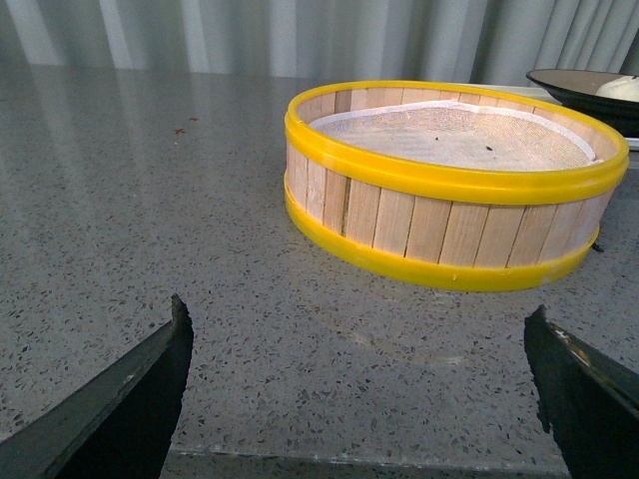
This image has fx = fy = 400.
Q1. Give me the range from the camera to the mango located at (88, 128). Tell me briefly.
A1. I don't see a mango.

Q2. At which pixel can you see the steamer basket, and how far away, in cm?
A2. (449, 180), 18.6 cm

